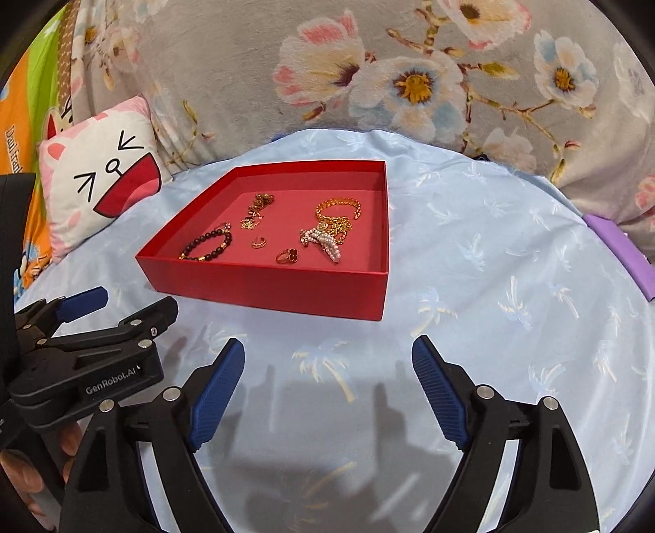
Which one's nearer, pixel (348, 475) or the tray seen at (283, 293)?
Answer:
Pixel (348, 475) is closer to the camera.
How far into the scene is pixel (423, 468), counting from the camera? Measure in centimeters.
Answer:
About 10.5 cm.
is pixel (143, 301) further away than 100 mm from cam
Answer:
yes
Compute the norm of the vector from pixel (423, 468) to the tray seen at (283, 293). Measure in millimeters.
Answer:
The distance is about 154 mm.
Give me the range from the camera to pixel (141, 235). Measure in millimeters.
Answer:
The camera is 338 mm from pixel (141, 235).
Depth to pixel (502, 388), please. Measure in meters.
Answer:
Around 0.134 m.
